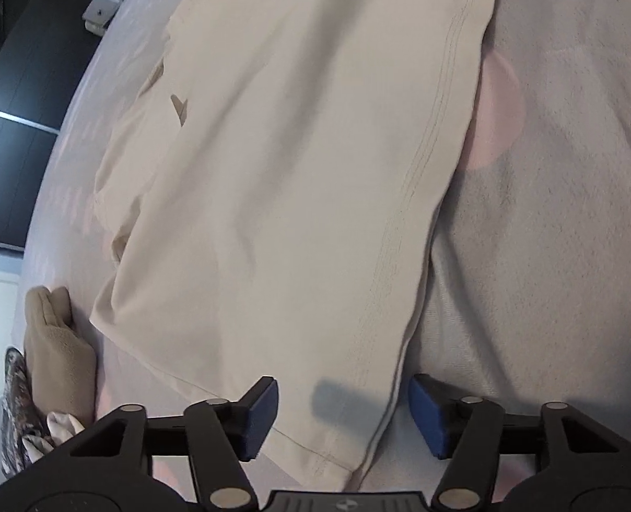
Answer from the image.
Query: What is the depth value of the cream garment at x=292, y=179 in cm?
Result: 20.8 cm
Query: What's the distance to the spot at x=84, y=397 from the camera position in cm?
Result: 33.9 cm
Query: what is distance of the folded beige cloth at x=57, y=351 to the camera
Give it in cm.
Result: 33.3 cm
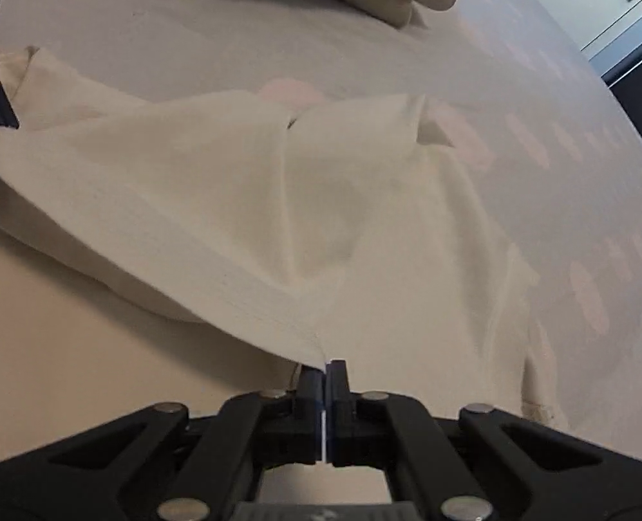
Query: What is the depth value of the spot at x=337, y=221 in cm?
Result: 21.9 cm
Query: What's the distance to the spot at x=283, y=29 from the camera position in cm?
Result: 30.3 cm
Query: what is distance of the spot at x=376, y=495 to the camera
Give it in cm.
Result: 16.6 cm
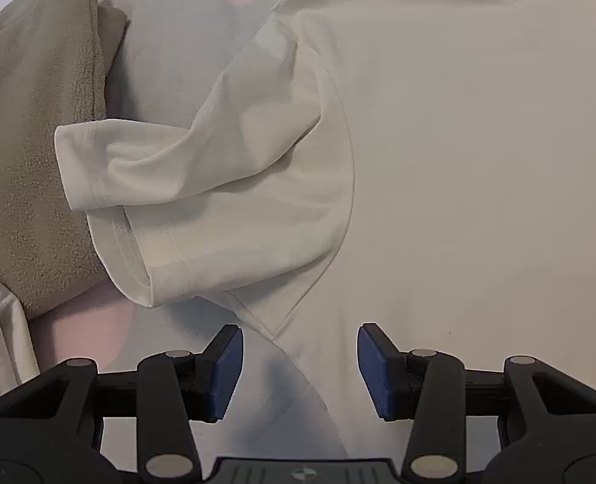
Query: What is the depth value of the folded beige garment at x=41, y=115 in cm?
Result: 22.9 cm
Query: What's the distance to the white T-shirt at x=512, y=139 from the camera position in cm?
Result: 22.5 cm
Query: what is distance of the spot at x=318, y=470 to the camera
Give it in cm.
Result: 6.1 cm
